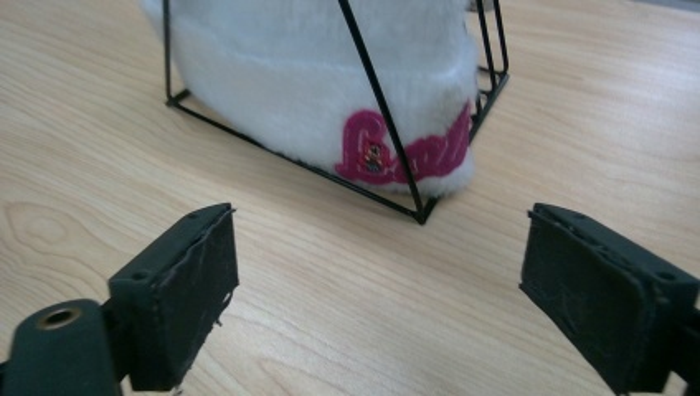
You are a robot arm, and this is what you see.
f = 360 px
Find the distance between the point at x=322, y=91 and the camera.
Approx. 16.5 cm
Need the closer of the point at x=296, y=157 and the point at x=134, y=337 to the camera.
The point at x=134, y=337
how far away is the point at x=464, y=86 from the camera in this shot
Approx. 14.4 cm
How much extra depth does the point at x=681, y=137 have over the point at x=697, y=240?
Approx. 4.9 cm
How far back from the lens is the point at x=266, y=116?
Approx. 19.6 cm
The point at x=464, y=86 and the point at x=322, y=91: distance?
Approx. 6.2 cm
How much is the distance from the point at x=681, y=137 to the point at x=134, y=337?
Approx. 30.9 cm
